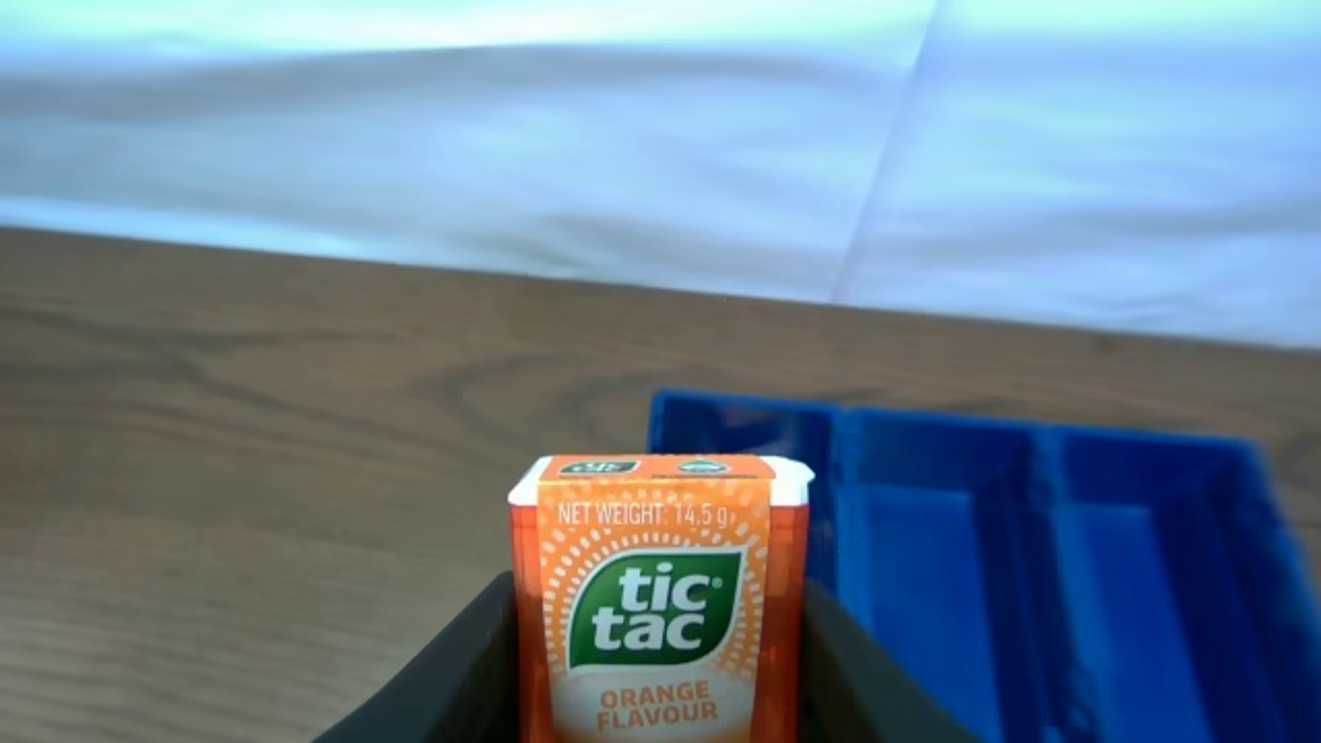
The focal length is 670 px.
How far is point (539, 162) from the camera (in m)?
0.40
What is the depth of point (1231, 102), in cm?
29.6
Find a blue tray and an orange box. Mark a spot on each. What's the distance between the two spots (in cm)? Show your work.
Blue tray: at (1061, 560), depth ≈ 30.7 cm
Orange box: at (657, 537), depth ≈ 8.0 cm
Difference in the image plane ≈ 20.3 cm
Depth difference = 30.7 − 8.0 = 22.7 cm
Total distance = √(difference in the image plane² + depth difference²) = √(20.3² + 22.7²) = 30.5 cm
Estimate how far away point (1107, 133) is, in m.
0.32
